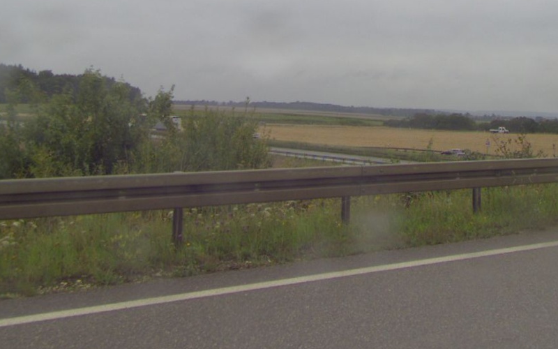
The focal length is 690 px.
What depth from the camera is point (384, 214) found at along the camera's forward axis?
7.81 metres

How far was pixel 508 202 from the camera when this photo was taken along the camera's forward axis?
8423mm

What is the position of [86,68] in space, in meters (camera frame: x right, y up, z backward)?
(-3.53, 1.86, -12.32)

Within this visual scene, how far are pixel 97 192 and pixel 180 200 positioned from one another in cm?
77

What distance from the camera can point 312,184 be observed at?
6878 mm

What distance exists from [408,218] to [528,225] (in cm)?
132

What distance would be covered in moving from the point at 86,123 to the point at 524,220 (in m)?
8.28

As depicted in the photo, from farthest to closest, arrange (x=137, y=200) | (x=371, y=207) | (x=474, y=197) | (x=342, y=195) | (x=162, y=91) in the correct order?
(x=162, y=91) > (x=474, y=197) > (x=371, y=207) > (x=342, y=195) > (x=137, y=200)

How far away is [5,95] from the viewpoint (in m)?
11.7

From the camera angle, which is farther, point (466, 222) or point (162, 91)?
point (162, 91)

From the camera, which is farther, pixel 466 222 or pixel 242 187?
pixel 466 222

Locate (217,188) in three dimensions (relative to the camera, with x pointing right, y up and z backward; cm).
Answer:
(-56, -11, -627)

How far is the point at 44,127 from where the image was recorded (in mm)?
10609

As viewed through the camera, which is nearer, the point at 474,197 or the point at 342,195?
the point at 342,195

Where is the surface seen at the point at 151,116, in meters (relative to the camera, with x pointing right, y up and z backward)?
(-2.12, 0.91, -11.24)

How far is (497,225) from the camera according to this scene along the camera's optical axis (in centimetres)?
784

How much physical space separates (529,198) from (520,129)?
688cm

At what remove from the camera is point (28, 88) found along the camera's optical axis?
36.9 ft

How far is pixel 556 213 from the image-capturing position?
28.4 feet

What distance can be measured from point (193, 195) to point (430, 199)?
3654mm

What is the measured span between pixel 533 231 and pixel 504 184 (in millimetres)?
1603

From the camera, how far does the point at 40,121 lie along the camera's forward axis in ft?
36.7

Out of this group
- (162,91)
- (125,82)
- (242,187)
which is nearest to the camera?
(242,187)
